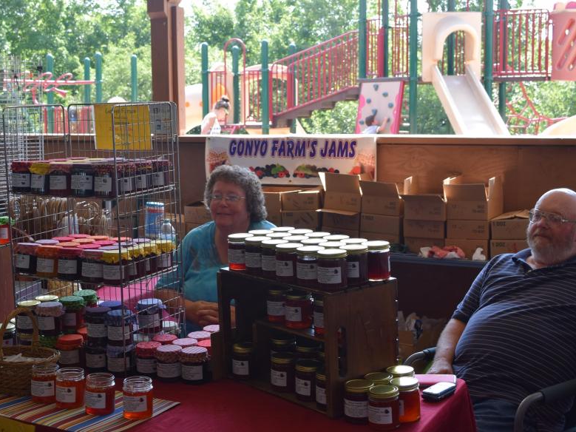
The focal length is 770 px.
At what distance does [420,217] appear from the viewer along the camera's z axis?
15.5ft

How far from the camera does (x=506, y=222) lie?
458cm

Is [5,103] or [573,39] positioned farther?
[573,39]

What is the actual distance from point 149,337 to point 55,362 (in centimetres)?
39

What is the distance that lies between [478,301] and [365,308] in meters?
1.47

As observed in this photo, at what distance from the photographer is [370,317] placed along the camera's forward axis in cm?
239

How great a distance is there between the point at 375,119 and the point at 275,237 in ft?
29.3

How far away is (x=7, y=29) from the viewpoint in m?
25.7

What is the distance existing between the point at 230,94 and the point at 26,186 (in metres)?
12.8

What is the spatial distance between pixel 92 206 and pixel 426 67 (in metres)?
7.63

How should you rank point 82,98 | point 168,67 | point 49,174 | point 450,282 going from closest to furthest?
point 49,174, point 450,282, point 168,67, point 82,98

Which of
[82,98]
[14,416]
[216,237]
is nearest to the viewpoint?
[14,416]

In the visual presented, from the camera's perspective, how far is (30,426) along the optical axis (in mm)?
2273

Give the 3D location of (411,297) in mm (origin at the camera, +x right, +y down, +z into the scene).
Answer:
(830, 549, 5202)

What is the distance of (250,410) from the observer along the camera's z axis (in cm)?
240

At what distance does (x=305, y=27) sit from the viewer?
29.5 meters

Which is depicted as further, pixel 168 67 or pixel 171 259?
pixel 168 67

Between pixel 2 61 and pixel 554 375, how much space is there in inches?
157

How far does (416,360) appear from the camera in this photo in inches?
136

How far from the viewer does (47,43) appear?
26.5 meters

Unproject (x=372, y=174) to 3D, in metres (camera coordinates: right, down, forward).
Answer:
(0.58, -0.29, 5.30)

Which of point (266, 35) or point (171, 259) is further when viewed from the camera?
point (266, 35)

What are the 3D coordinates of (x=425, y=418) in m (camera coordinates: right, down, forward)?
(0.41, 0.60, 2.31)
